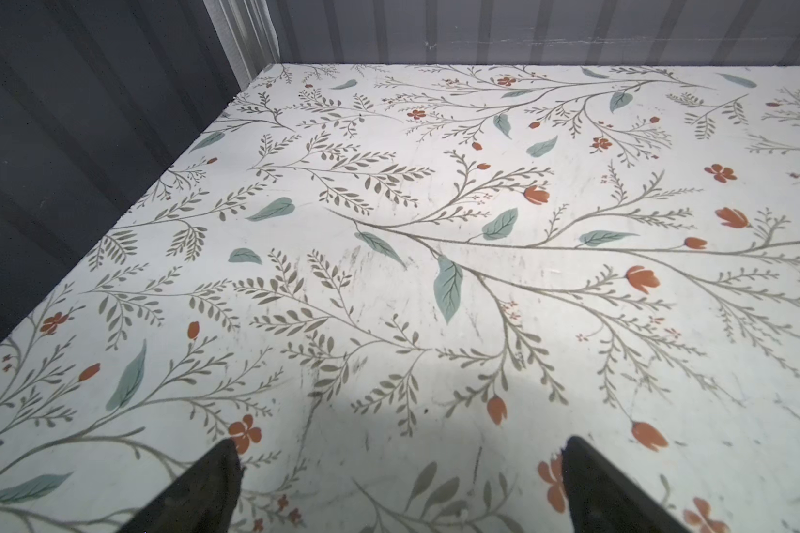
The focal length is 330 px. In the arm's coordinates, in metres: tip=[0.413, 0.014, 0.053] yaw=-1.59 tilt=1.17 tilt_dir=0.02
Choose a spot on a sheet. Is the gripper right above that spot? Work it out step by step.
Sheet: at (436, 268)
Going straight down, the gripper lands at: (406, 485)
Error right in the image: about 0.018 m
Error up in the image: about 0.096 m
Image right, in the arm's axes = (cos(yaw), sin(yaw)) = (cos(-1.59), sin(-1.59)) = (-0.019, -1.000)
Image up, in the arm's axes = (-sin(yaw), cos(yaw)) = (1.000, -0.019)
Move = error right * image right + error up * image up = 0.018 * (-0.019, -1.000) + 0.096 * (1.000, -0.019) = (0.096, -0.020) m
Target = tip + move = (0.413, 0.014) + (0.096, -0.020) = (0.509, -0.006) m
Length of the move = sqrt(0.096^2 + (-0.020)^2) = 0.098 m
Lined up (within 0.02 m)? 0.098 >= 0.02, so no
